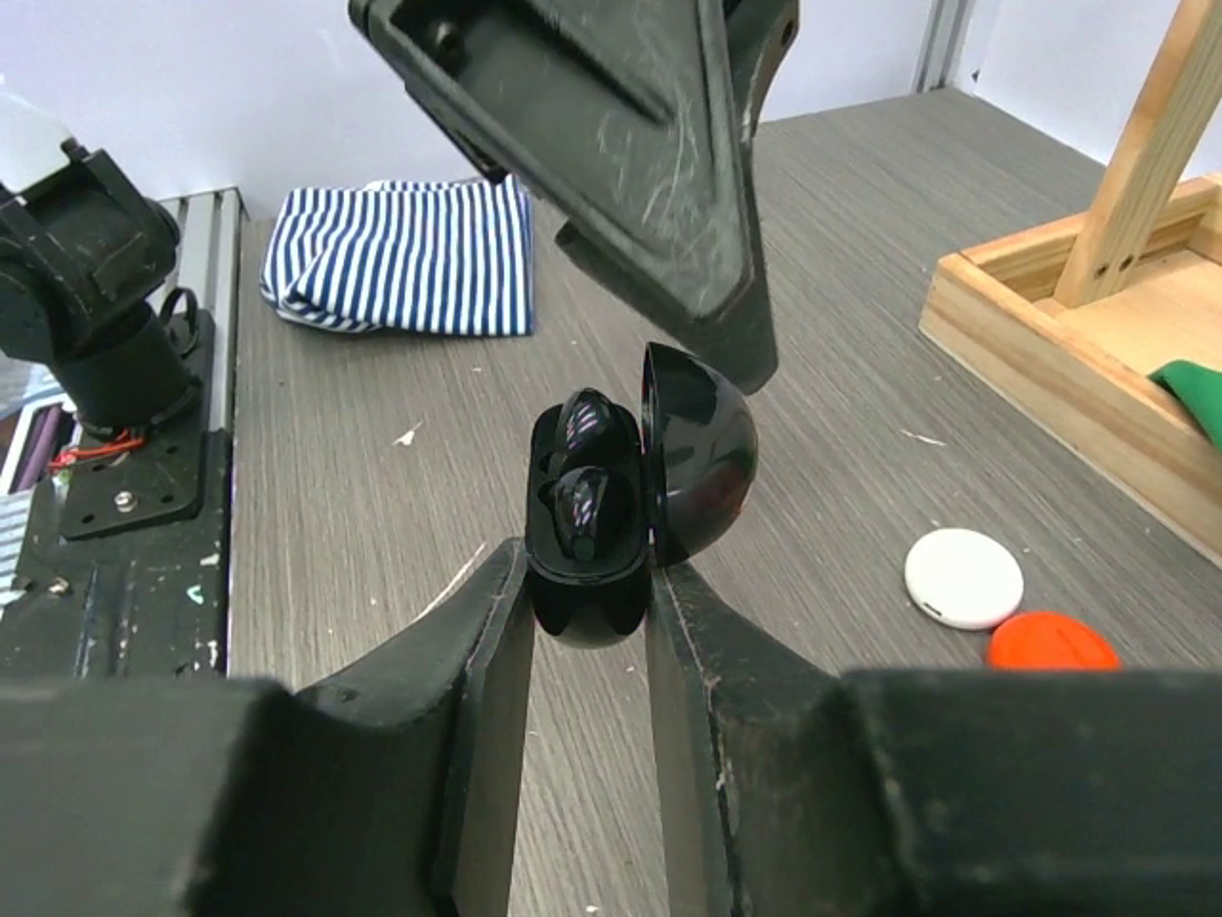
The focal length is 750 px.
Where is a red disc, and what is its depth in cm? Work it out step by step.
Location: (1037, 639)
Edges: (991, 640), (1106, 640)
Apparent size = 1106 - 991 = 115 px
Actual size ≈ 4.4 cm
Depth = focal length × actual size / apparent size = 750 × 4.4 / 115 = 28.7 cm
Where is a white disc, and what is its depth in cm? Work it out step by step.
Location: (965, 581)
Edges: (905, 579), (1022, 579)
Apparent size = 1022 - 905 = 117 px
Actual size ≈ 4.9 cm
Depth = focal length × actual size / apparent size = 750 × 4.9 / 117 = 31.4 cm
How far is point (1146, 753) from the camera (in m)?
0.03
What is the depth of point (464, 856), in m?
0.07
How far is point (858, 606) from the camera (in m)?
0.34
